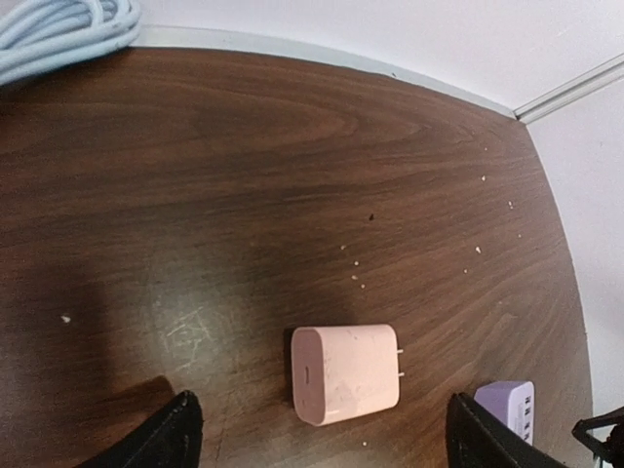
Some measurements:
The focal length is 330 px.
To move the view from the plug over to the strip, should the camera pan right or left?
Options: right | left
right
Packing a shelf left to right in the order shown in the photo, does the strip go in after or before the plug?
Options: before | after
after
Suppose a cable pulls the strip and the plug toward the lens at the same speed. Does the strip arrive first?
Options: no | yes
no
If a portrait-mode effect kept the foreground crisp and blurred the background, which of the plug or the strip would end up sharper?
Options: the plug | the strip
the plug
